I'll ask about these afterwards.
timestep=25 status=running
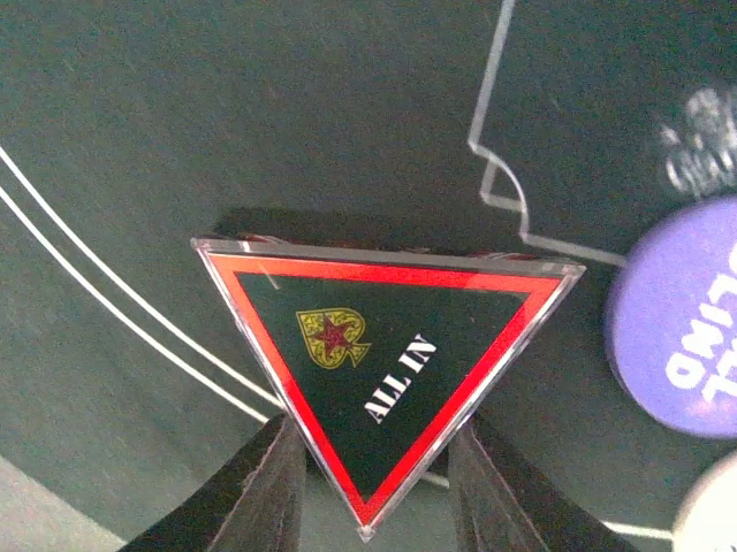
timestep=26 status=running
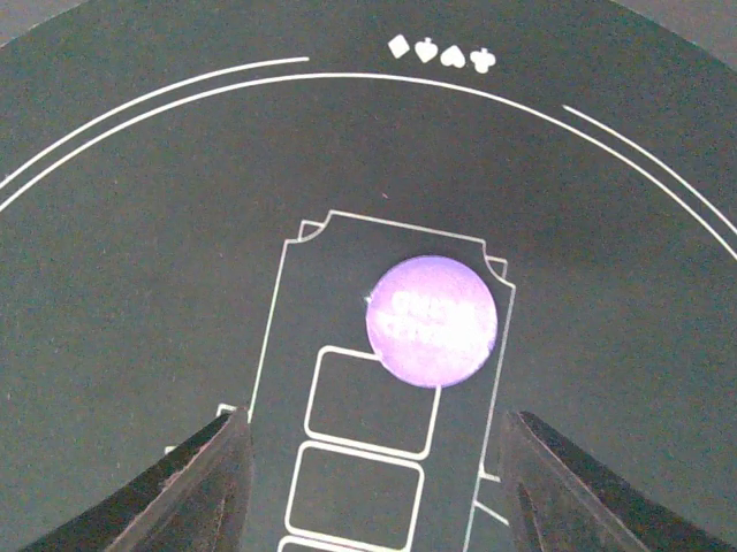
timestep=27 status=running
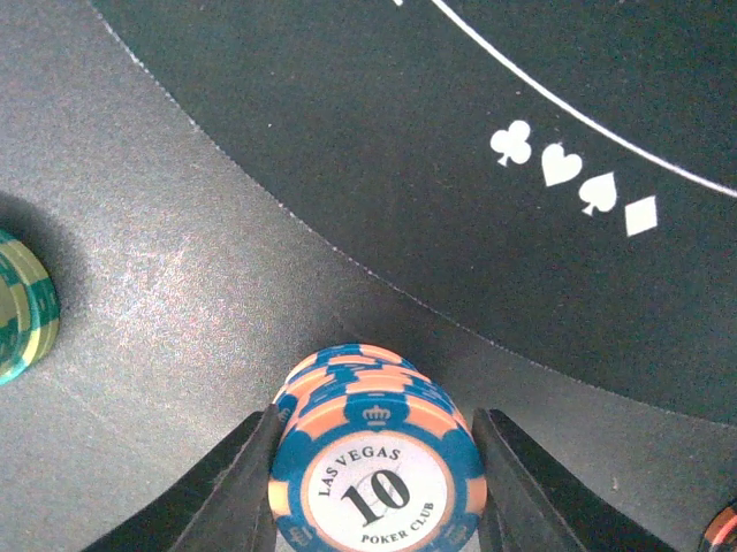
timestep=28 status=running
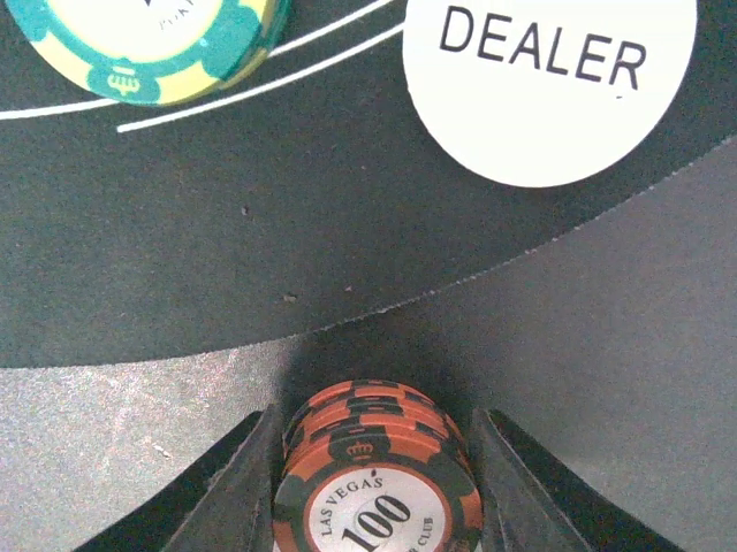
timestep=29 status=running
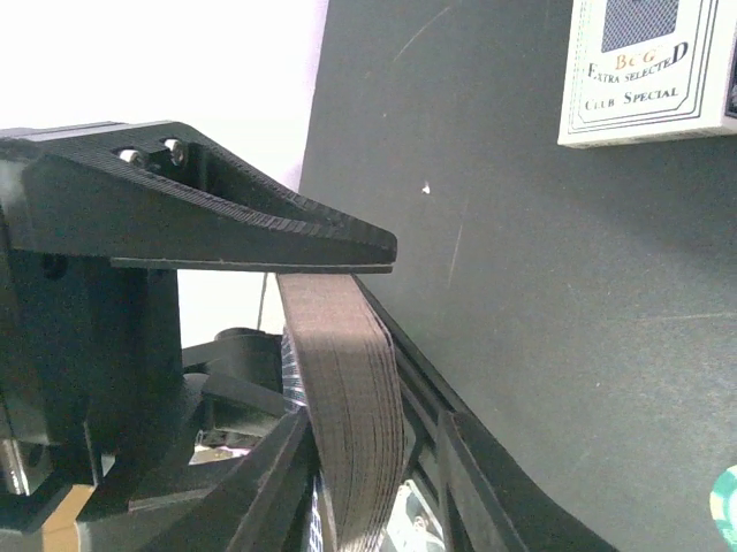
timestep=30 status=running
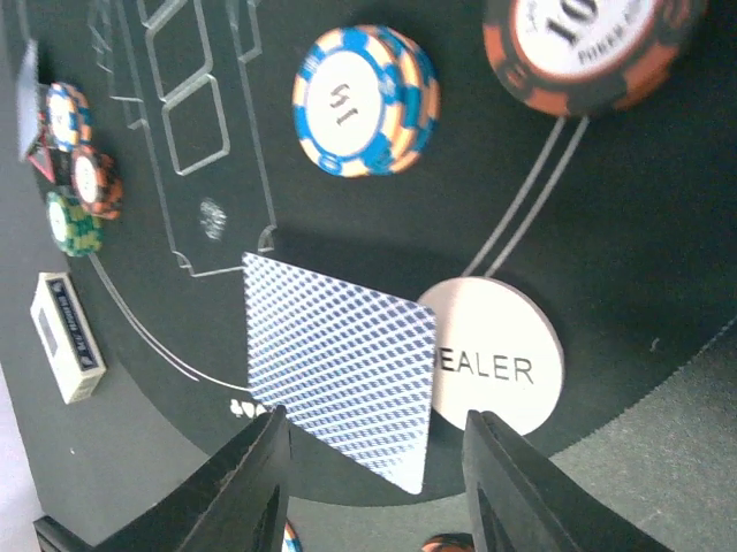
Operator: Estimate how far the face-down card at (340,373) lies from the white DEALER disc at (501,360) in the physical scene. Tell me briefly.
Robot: 5.2 centimetres
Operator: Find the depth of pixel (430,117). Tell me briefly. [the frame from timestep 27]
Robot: Close to 9.2 centimetres.
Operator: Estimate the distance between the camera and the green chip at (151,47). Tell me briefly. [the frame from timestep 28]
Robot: About 6.5 centimetres.
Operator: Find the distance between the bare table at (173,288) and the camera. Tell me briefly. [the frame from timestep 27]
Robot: Its depth is about 10.5 centimetres.
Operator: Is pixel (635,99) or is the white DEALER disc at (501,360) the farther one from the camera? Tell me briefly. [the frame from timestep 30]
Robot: That's the white DEALER disc at (501,360).
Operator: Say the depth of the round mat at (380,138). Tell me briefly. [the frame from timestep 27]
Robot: Somewhere near 9.3 centimetres.
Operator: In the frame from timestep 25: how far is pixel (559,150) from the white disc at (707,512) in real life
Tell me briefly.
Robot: Close to 8.5 centimetres.
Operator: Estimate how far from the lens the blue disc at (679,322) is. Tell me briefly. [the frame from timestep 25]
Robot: Close to 8.4 centimetres.
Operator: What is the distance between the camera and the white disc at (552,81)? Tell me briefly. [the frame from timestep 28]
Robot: Its depth is about 7.5 centimetres.
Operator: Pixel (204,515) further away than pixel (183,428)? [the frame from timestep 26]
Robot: Nope
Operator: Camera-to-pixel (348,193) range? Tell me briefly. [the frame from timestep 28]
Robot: Close to 8.5 centimetres.
